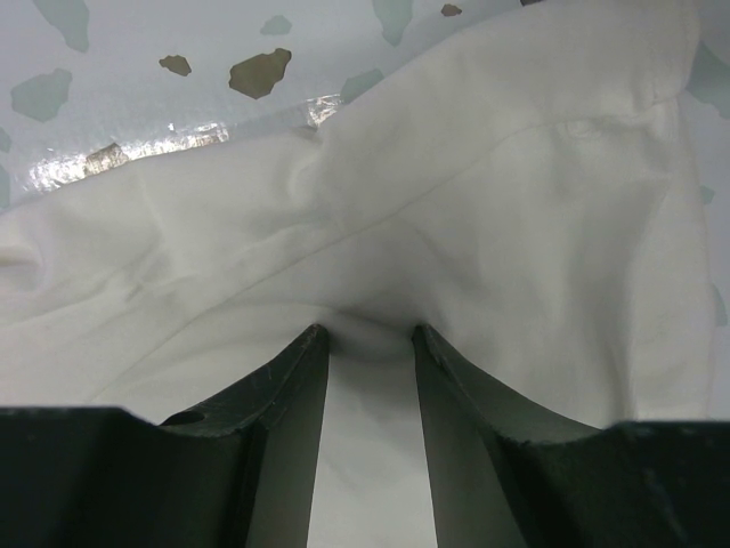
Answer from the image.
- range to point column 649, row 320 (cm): 14.1
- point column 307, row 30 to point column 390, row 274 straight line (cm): 7.3
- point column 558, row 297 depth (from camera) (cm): 14.0
